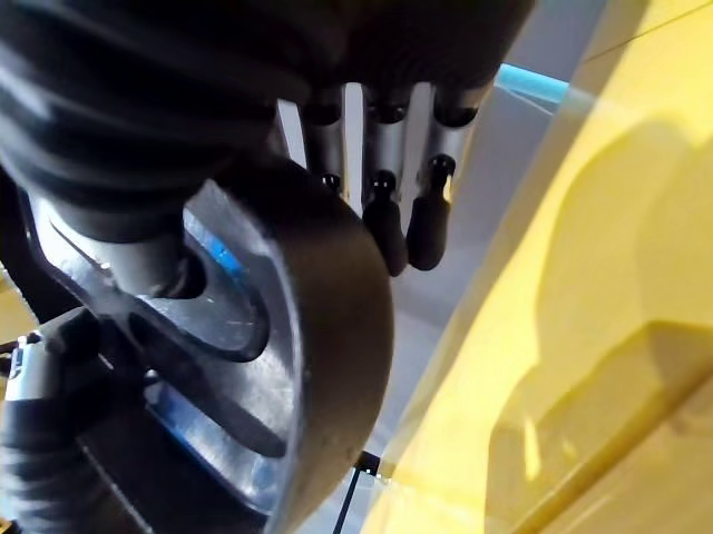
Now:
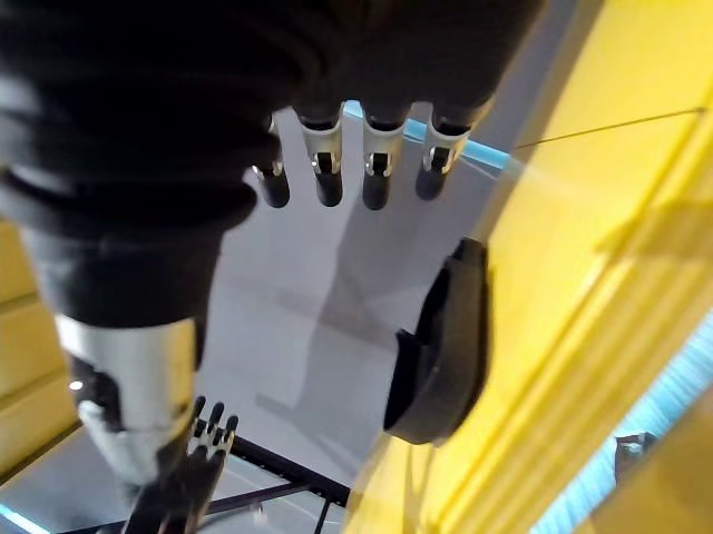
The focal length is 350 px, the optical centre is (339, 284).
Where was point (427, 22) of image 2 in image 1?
on the gripper
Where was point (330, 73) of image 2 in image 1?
on the gripper
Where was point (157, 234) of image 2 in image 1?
on the gripper
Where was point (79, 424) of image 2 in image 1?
hidden
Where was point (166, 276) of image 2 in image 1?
on the gripper
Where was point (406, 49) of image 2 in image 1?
on the gripper
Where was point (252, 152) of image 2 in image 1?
on the gripper
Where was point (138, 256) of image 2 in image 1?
on the gripper
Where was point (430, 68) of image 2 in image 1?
on the gripper
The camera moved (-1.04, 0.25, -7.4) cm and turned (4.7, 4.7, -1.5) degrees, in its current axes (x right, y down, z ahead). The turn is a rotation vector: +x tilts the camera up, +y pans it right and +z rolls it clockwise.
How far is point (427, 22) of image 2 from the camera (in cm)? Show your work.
Same point in image 1: it moves with the camera, so can't triangulate
Depth by eye ≈ 6.1 cm
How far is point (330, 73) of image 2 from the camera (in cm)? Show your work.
Same point in image 1: it moves with the camera, so can't triangulate
Depth by eye ≈ 6.8 cm
